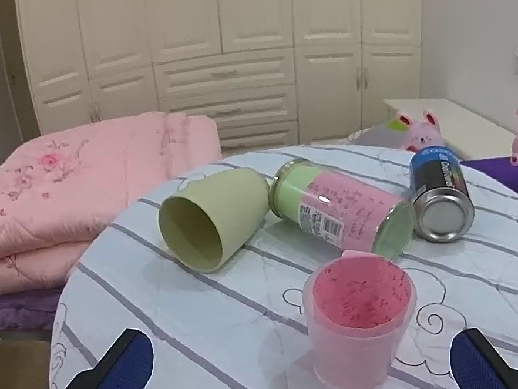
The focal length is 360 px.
Prompt: What's the grasp width for the pink cup seen at (360,298)? In millimetres, please. Reply in plain English.
Response: Roughly 59mm.

Prompt: What's the distance from my viewpoint to the pale green cup seen at (204,240)? In millimetres, please. Reply in plain English.
Response: Maybe 360mm.

Prompt: Do you think the pink blanket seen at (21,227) or the pink cup seen at (360,298) is closer to the camera? Reply in plain English.
Response: The pink cup is closer to the camera.

Prompt: please estimate depth for the can seen at (442,203)
In millimetres, please. Reply in plain English.
Response: 321mm.

